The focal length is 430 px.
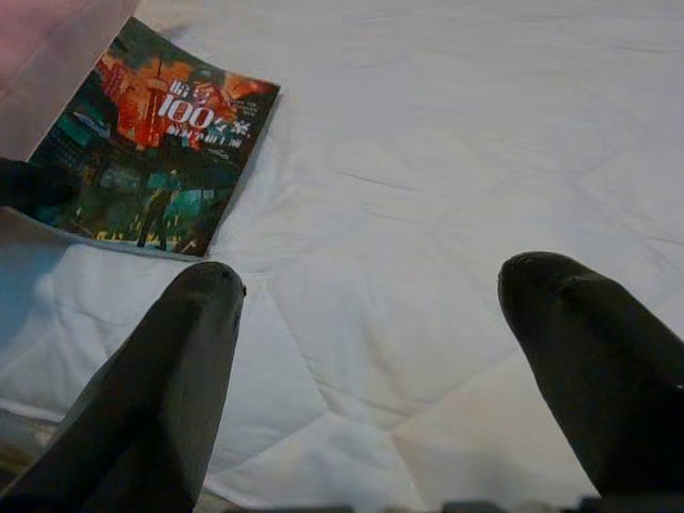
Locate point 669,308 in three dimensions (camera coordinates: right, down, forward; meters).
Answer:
(0.166, 0.029, 0.216)

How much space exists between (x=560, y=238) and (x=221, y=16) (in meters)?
0.45

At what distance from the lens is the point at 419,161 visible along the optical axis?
0.30m

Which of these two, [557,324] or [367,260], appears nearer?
[557,324]

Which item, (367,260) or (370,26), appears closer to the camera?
(367,260)

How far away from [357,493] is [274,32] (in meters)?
0.44

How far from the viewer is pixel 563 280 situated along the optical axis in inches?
3.18

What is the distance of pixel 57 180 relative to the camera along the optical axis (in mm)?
308

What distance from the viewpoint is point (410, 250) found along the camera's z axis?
0.25 m

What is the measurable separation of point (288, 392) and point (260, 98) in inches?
10.14

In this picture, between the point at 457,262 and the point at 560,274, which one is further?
the point at 457,262

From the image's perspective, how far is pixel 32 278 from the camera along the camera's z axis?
0.30 metres

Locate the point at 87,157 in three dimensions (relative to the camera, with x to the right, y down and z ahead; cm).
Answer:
(-19.6, -7.1, 32.8)

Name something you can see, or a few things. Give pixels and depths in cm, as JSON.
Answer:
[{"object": "book", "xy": [154, 143], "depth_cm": 33.9}]

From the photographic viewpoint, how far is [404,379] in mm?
212

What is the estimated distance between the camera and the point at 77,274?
0.957ft

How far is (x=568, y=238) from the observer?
0.819 feet

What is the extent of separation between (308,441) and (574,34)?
42.8 cm
